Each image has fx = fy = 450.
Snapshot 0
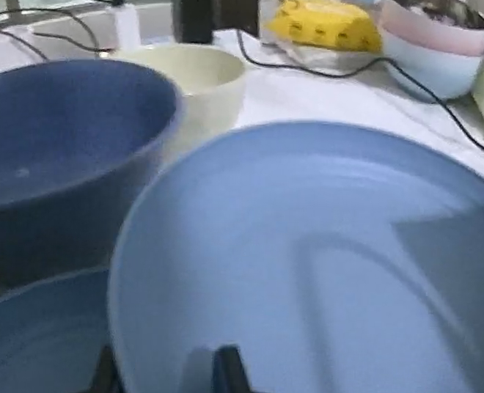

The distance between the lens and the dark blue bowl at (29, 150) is 28 centimeters.
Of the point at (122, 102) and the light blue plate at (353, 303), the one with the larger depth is the point at (122, 102).
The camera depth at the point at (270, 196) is 19 centimeters.
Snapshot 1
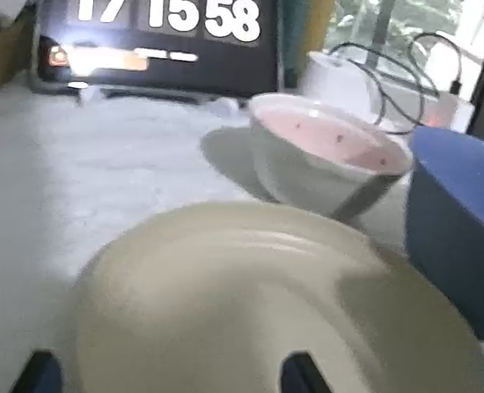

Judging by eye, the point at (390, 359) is 21 centimeters from the camera.
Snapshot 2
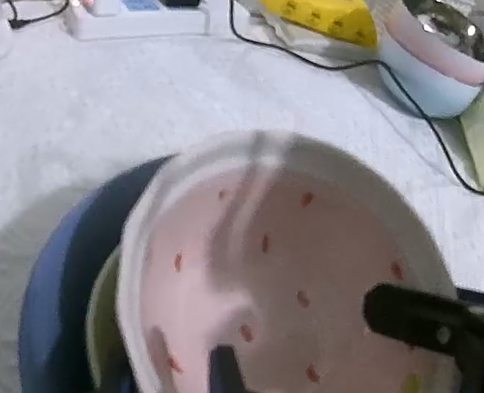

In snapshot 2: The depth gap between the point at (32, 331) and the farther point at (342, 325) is 6 centimeters.
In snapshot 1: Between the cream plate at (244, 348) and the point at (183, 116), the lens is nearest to the cream plate at (244, 348).
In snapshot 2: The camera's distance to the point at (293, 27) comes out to 48 centimeters.
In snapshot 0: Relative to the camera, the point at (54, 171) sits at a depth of 28 centimeters.
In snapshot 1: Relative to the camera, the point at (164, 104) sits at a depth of 42 centimeters.
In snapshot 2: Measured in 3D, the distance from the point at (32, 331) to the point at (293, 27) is 45 centimeters.
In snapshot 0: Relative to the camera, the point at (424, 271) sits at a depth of 18 centimeters.
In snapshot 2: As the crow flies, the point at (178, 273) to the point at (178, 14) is 35 centimeters.
